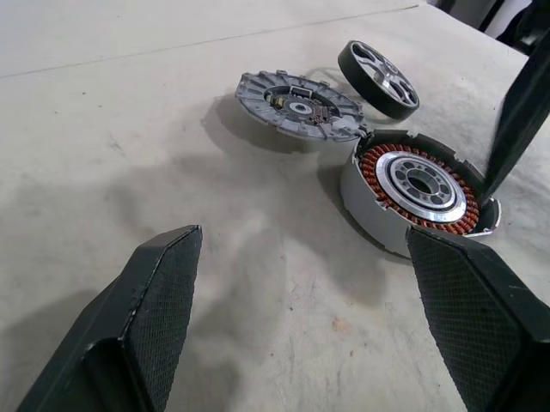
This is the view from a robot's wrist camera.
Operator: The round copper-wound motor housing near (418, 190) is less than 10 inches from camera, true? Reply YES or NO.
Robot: YES
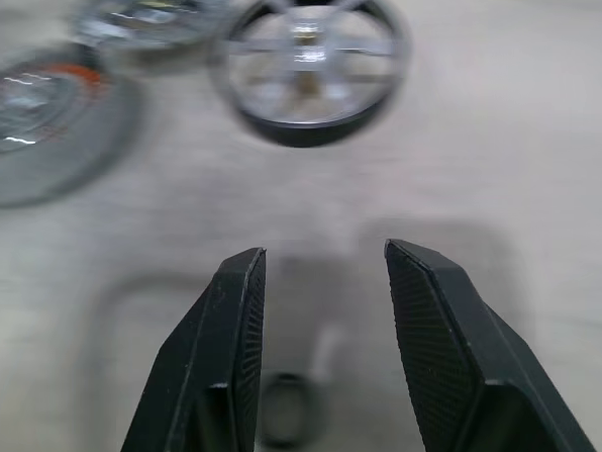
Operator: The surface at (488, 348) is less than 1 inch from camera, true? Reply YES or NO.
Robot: NO
